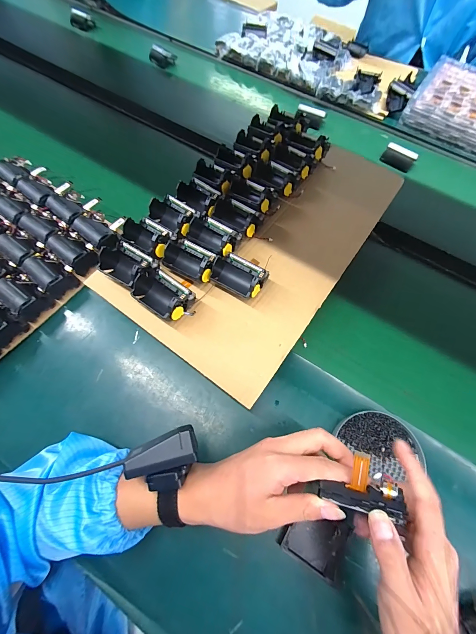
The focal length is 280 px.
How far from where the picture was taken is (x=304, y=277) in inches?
16.76

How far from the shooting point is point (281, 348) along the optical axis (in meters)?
0.375

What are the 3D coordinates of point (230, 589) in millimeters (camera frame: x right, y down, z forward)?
(-8, 307, 314)

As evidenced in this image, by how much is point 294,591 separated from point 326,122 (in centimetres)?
90.0

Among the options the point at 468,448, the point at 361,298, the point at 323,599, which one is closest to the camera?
the point at 323,599

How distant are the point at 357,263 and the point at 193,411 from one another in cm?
41.9

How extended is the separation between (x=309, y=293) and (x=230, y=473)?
0.260 meters

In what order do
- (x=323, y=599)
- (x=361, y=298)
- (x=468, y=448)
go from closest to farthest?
(x=323, y=599) < (x=468, y=448) < (x=361, y=298)

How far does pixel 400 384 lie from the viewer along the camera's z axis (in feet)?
1.446

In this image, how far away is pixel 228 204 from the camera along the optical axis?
46.0 cm

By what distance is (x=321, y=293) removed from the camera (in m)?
0.414

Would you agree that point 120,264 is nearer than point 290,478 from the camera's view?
No

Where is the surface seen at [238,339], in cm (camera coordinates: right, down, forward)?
(0.1, 3.1, 37.8)

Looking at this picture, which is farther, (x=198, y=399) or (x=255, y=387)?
(x=198, y=399)

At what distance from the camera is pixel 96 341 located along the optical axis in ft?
1.402

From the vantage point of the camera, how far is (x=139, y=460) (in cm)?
26.9

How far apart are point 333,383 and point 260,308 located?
0.150m

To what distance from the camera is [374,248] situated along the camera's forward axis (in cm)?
54.2

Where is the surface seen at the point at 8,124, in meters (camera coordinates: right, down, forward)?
(-0.521, -0.437, 0.633)

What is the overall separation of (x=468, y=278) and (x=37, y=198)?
30.33 inches

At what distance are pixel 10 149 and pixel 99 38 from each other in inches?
20.29

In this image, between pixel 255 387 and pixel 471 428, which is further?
pixel 471 428

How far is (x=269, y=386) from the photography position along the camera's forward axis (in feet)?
1.316
